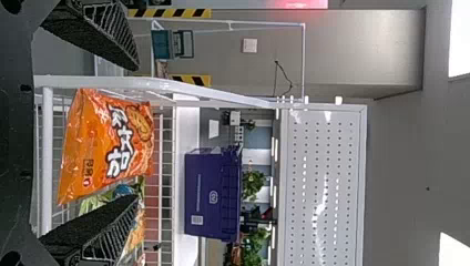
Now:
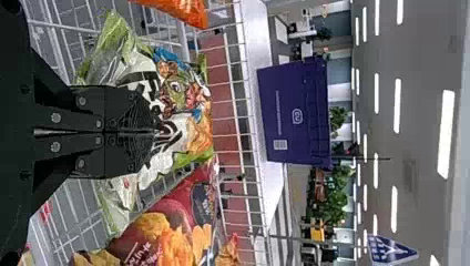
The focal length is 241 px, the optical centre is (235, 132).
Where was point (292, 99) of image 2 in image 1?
[210, 182]
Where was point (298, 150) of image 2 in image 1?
[211, 226]
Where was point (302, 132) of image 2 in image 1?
[215, 211]
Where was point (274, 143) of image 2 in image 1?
[192, 218]
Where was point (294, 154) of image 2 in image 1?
[207, 229]
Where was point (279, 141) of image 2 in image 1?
[197, 216]
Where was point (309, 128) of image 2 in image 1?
[222, 208]
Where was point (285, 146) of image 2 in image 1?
[201, 222]
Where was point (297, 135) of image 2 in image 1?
[212, 213]
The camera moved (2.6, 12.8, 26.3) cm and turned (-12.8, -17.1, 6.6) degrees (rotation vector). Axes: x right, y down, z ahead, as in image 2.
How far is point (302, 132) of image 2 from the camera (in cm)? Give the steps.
Same point in image 1: (215, 211)
Lens distortion: small
With the camera's turn undone = (215, 211) rotated by (12.8, 17.1, -6.6) degrees = (293, 153)
Parallax in y = 153 - 132 = 21 px
Pixels from centre = 153 - 132 = 21 px
Depth = (focal length * move down - pixels from centre * move ahead) / parallax = (241 * 12.8 - 21 * 26.3) / 21 = (3084.8 - 552.3) / 21 = 2532.5 / 21 = 120.6 cm
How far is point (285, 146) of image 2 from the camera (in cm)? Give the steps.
Same point in image 1: (201, 222)
Lens distortion: small
With the camera's turn undone = (201, 222) rotated by (12.8, 17.1, -6.6) degrees = (281, 164)
Parallax in y = 164 - 146 = 18 px
Pixels from centre = 164 - 132 = 32 px
Depth = (focal length * move down - pixels from centre * move ahead) / parallax = (241 * 12.8 - 32 * 26.3) / 18 = (3084.8 - 841.6) / 18 = 2243.2 / 18 = 124.6 cm
